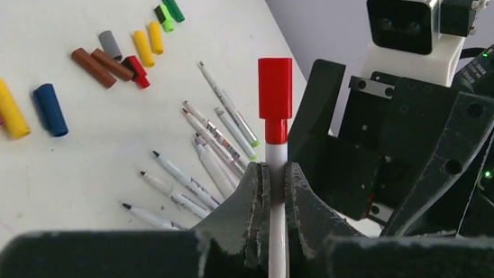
- What's the grasp width for the blue cap seen at x=50, y=109? Roughly is fine.
- approx. 16 millimetres
- Tell me how long the blue cap seen at x=50, y=109 is, end to end. Roughly is fine.
- approx. 41 millimetres
- Which sits closer to the camera, the loose caps or the yellow cap seen at x=7, y=107, in this frame?
- the yellow cap
